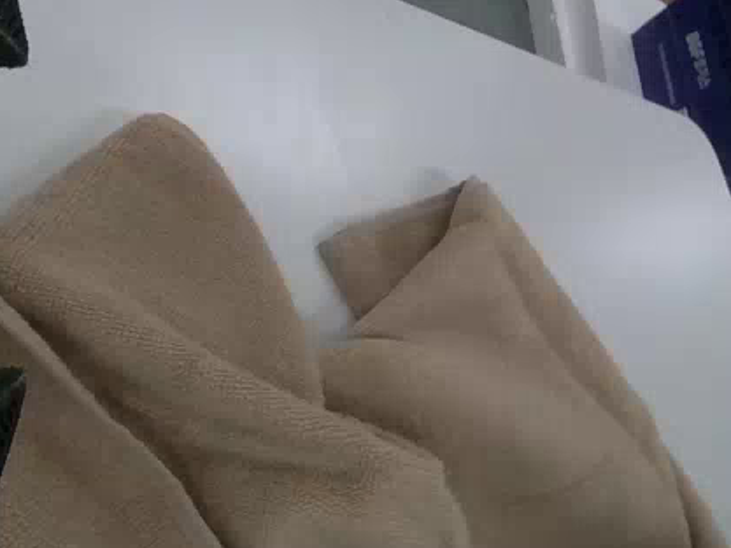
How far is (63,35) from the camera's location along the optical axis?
12.51 inches

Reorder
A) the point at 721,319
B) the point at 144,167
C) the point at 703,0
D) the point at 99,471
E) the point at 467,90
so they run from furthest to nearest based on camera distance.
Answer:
the point at 703,0 → the point at 721,319 → the point at 467,90 → the point at 144,167 → the point at 99,471

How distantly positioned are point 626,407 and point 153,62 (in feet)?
1.063

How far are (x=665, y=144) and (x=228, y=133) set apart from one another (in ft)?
1.498

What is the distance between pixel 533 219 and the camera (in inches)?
19.42

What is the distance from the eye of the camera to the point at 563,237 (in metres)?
0.507

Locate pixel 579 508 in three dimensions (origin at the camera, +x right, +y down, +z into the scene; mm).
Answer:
(106, 117, 368)

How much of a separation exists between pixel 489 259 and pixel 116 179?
20.9cm

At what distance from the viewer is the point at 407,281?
1.246 feet

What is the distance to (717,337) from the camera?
58.5 centimetres

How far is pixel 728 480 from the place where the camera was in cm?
52.1

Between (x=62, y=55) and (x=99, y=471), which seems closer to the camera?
(x=99, y=471)

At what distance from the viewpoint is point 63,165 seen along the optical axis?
296 mm

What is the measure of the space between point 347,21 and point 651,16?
2.190m

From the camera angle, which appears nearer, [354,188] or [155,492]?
[155,492]

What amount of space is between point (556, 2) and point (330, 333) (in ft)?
7.029

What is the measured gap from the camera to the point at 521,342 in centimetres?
39.7

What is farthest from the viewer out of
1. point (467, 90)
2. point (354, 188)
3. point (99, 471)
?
point (467, 90)

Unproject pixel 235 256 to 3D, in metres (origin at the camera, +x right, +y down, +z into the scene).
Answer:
(-0.058, -0.008, 0.302)

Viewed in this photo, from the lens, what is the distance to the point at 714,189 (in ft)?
2.226

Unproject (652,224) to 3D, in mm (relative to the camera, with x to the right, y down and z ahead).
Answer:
(233, -41, 588)

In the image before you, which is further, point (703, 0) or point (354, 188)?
point (703, 0)

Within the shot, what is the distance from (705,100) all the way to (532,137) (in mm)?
1609
